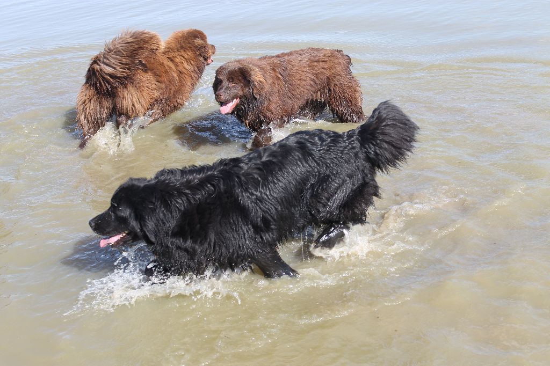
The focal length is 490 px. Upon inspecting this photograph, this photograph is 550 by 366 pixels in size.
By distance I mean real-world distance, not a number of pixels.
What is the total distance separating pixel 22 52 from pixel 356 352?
470 inches

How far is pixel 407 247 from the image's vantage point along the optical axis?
171 inches

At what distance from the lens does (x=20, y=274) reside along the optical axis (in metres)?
4.36

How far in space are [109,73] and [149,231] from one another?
3.45 m

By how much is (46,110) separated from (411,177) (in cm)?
631

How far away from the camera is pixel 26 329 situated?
369 centimetres

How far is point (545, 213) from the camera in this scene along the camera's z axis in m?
4.57

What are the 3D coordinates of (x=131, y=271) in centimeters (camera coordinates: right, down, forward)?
(-129, 80, 437)

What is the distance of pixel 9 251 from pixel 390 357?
367cm

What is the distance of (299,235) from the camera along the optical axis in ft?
15.0

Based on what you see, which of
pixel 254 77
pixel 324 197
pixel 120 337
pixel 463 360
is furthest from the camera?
pixel 254 77

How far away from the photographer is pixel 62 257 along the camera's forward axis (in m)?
4.59

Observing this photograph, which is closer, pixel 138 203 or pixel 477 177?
pixel 138 203

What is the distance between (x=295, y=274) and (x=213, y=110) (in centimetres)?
483

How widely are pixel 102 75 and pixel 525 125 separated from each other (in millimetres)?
5650

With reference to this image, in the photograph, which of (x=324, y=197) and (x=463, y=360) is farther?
(x=324, y=197)

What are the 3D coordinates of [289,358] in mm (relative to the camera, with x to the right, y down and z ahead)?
(96, 1184, 3271)

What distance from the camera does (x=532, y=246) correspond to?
4.11 m

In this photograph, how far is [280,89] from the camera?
671 cm

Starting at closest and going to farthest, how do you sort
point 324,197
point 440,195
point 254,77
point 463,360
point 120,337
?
point 463,360
point 120,337
point 324,197
point 440,195
point 254,77

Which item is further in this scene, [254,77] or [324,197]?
[254,77]

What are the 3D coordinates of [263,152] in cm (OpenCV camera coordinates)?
(-10, -27, 425)

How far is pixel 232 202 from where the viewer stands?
3.92 meters
